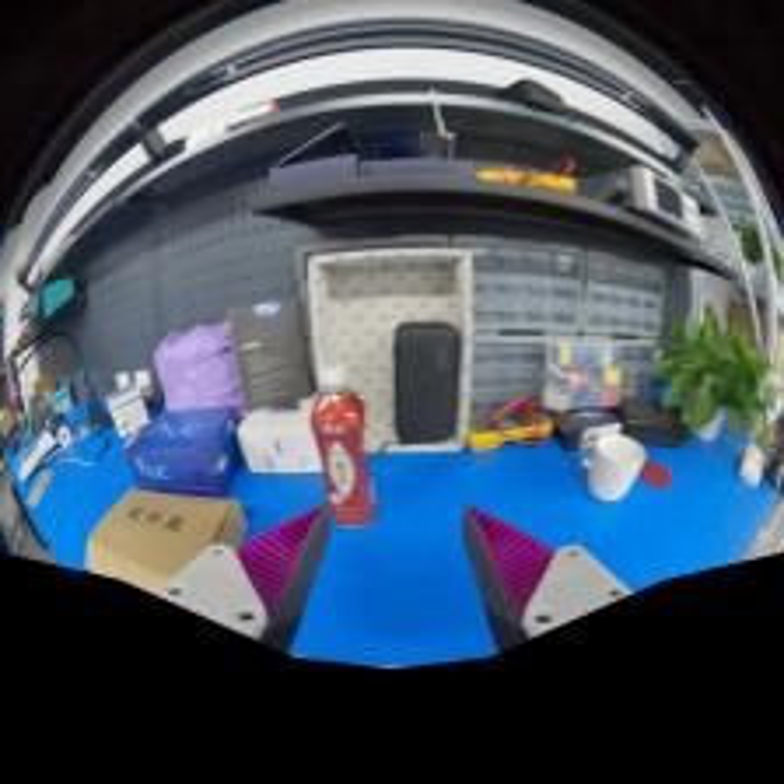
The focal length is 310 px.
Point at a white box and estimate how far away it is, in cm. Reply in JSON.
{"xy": [281, 439], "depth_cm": 48.7}
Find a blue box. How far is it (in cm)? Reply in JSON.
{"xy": [187, 453], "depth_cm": 38.2}
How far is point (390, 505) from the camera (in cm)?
42.9
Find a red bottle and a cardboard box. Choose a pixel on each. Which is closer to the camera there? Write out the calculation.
Red bottle: pixel (341, 453), depth ≈ 33.5 cm
Cardboard box: pixel (162, 533), depth ≈ 26.5 cm
Comparison: 26.5 < 33.5
Closer: cardboard box
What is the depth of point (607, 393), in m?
0.53
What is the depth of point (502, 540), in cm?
10.8
